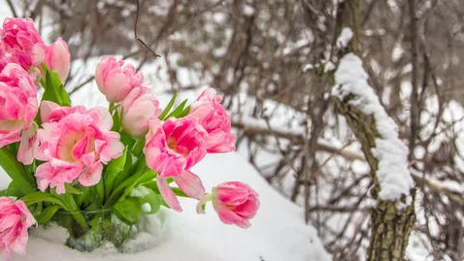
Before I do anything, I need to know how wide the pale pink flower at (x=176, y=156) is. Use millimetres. 61 mm
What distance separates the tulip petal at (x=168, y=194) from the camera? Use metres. 0.72 m
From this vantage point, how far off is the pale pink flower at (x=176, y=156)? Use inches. 26 in
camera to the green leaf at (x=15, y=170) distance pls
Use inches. 29 in
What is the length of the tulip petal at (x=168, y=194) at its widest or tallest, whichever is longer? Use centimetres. 5 cm
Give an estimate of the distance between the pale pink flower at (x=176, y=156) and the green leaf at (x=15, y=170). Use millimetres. 187 mm
